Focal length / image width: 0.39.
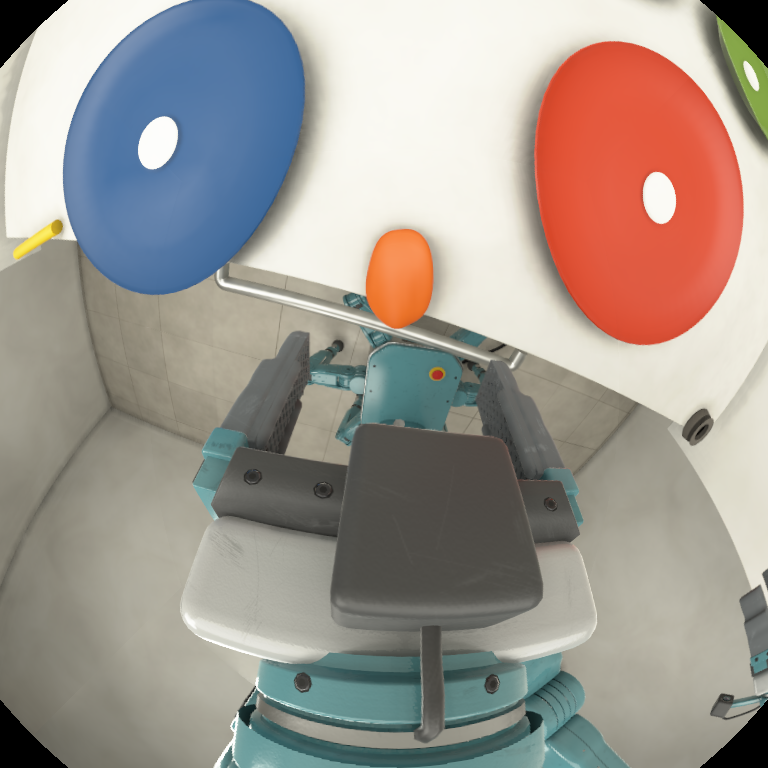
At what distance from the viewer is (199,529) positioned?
1155 mm

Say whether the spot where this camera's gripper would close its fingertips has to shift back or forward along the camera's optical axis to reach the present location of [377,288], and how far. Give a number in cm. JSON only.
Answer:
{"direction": "forward", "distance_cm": 8.2}

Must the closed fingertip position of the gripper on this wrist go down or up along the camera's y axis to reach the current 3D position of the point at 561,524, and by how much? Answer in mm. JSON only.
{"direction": "down", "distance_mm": 46}

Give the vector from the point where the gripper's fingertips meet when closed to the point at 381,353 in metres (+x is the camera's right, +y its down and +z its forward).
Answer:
(-0.015, -0.076, 0.670)

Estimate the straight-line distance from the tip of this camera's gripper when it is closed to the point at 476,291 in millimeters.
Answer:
149

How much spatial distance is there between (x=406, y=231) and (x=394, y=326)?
83mm

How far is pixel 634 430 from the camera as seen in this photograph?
1.214m

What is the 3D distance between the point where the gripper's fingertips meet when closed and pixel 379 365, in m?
0.696

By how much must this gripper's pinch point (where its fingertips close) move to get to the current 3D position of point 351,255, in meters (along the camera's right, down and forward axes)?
(-0.036, -0.104, 0.087)

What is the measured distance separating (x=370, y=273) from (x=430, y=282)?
5.1cm

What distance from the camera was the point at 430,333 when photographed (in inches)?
17.64

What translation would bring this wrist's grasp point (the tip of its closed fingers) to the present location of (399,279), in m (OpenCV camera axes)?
(0.005, -0.074, 0.069)

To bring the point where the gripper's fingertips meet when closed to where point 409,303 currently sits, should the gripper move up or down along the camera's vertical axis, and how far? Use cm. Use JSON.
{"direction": "up", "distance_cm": 5.7}

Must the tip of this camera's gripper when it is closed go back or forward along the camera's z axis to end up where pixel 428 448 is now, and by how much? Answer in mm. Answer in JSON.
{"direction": "back", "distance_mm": 105}

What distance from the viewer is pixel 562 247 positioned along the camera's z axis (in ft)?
0.687

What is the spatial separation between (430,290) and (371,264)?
54mm

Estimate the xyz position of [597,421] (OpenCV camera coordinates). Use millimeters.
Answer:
(1140, 200, 1310)

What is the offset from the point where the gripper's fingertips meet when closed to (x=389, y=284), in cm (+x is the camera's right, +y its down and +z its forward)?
(-0.3, -7.1, 7.4)

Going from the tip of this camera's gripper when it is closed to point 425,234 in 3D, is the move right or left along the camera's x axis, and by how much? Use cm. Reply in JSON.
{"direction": "right", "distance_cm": 2.8}

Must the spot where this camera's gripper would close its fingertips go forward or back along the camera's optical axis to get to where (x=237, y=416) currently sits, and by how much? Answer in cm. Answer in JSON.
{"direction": "back", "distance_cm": 6.5}
